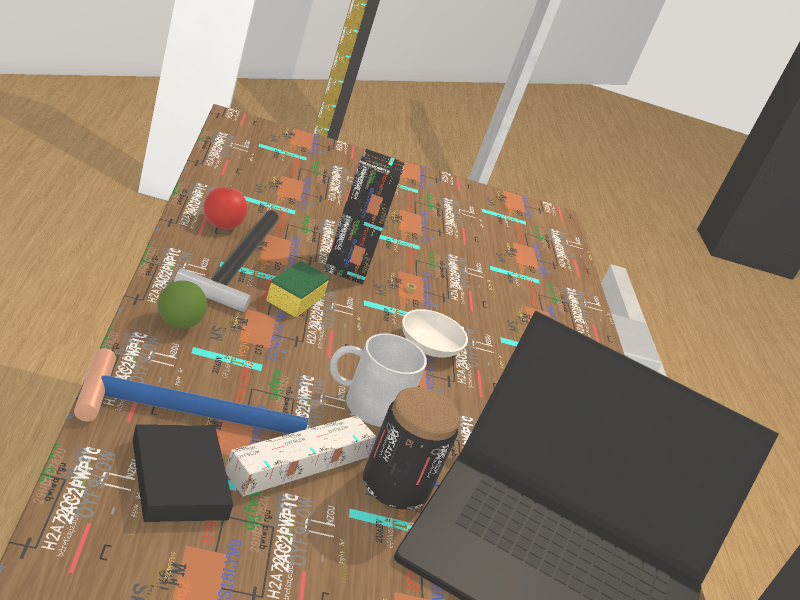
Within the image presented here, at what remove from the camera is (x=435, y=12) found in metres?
4.65

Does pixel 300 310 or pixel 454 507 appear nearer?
pixel 454 507

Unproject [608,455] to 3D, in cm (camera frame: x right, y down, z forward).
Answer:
(27.2, 20.3, 126.2)

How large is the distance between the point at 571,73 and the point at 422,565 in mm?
4886

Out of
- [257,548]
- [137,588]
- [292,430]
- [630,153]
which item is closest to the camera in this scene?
[137,588]

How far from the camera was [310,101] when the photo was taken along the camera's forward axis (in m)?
4.19

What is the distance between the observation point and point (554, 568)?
3.808ft

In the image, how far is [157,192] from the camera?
10.151 ft

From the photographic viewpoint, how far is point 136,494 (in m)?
1.07

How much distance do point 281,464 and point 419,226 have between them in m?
0.80

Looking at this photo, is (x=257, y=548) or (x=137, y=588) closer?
(x=137, y=588)

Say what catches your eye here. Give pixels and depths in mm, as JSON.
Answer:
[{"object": "box", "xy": [364, 215], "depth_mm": 1527}, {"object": "jar", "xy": [411, 448], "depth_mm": 1123}]

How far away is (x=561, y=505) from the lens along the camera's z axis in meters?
1.26

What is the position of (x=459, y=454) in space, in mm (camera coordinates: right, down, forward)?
(79, 206, 1287)

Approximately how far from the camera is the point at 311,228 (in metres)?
1.69

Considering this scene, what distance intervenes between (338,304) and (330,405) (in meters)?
0.25

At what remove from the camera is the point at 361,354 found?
50.72 inches

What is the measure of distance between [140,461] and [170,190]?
212.4 cm
